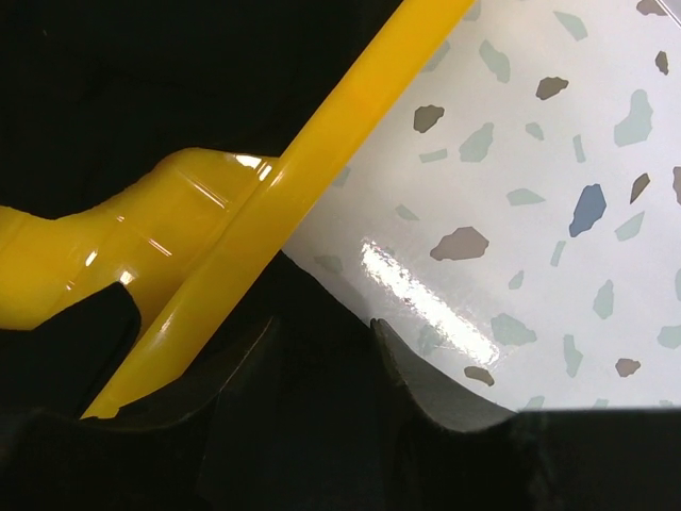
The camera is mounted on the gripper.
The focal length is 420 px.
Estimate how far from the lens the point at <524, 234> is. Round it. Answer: Approximately 16 centimeters.
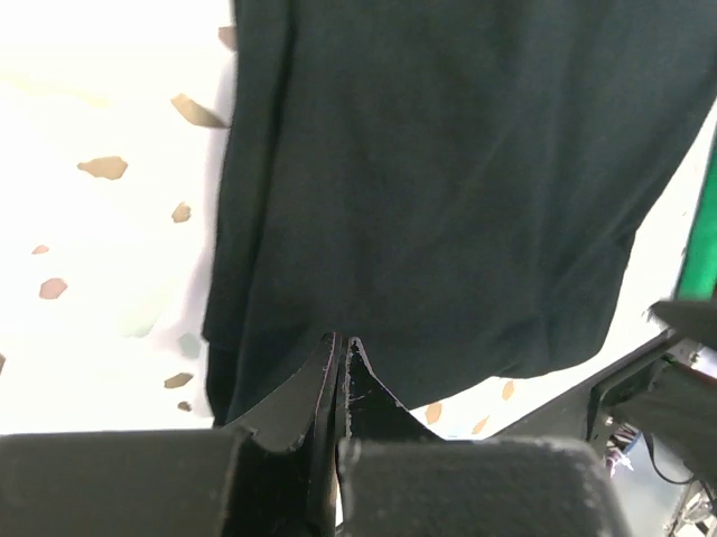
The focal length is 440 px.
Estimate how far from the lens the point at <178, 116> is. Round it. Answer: Approximately 13 centimeters.
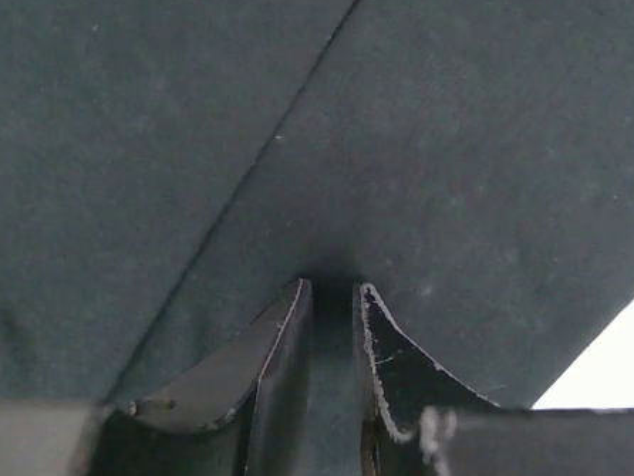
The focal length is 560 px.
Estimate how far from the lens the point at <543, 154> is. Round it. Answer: Approximately 14 centimeters.
